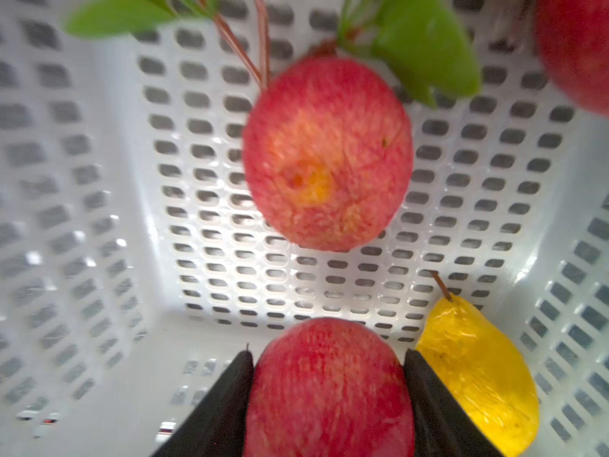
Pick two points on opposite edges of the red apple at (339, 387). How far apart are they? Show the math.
Physical span ≈ 5.0 cm
Endpoints: (251, 387), (406, 387)
Span in the image = 406 - 251 = 155 px
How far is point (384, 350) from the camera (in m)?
0.09
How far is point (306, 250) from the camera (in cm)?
13.0
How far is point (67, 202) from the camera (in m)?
0.09
